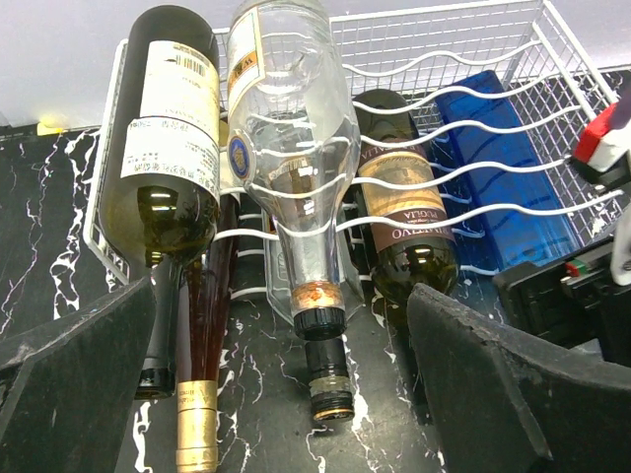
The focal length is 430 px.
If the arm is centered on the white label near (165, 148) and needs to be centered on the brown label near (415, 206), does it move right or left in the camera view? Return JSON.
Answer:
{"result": "right"}
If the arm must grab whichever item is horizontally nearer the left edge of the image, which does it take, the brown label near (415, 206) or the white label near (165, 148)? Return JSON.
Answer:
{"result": "the white label"}
